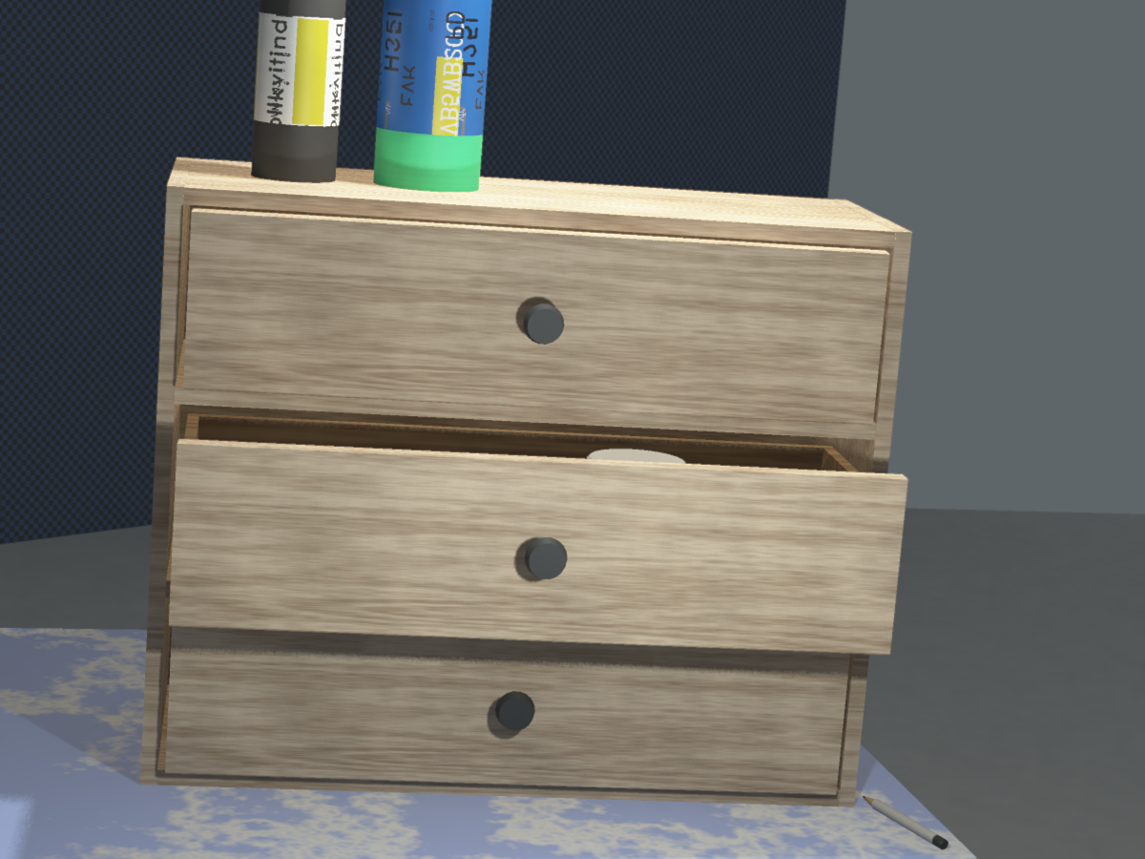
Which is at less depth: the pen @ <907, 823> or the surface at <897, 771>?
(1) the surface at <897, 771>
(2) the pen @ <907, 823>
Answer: (2)
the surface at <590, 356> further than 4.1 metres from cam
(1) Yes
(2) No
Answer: (2)
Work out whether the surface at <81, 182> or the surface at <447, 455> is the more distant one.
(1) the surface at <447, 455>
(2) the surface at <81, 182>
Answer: (2)
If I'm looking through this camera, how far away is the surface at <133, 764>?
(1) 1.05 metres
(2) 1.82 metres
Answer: (2)
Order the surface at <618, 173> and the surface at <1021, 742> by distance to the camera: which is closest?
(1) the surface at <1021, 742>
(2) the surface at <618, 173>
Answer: (1)
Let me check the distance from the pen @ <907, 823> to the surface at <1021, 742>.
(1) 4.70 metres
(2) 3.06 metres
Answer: (2)
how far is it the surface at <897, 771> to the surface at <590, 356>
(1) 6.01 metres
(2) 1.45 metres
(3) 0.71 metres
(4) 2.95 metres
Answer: (4)
